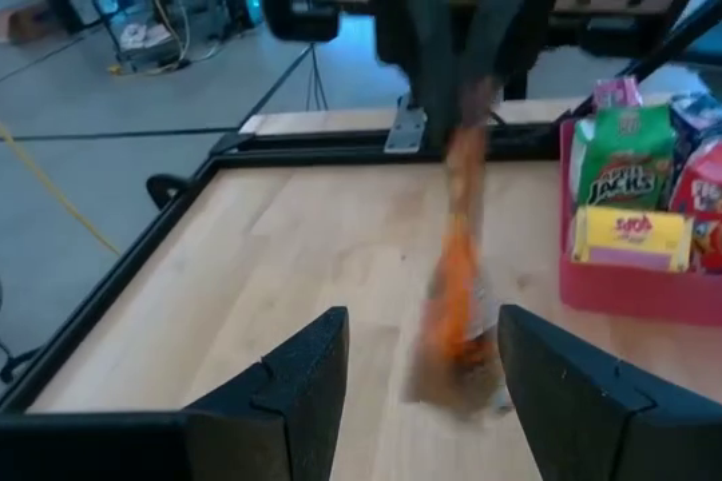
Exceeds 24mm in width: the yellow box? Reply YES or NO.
YES
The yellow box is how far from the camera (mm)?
314
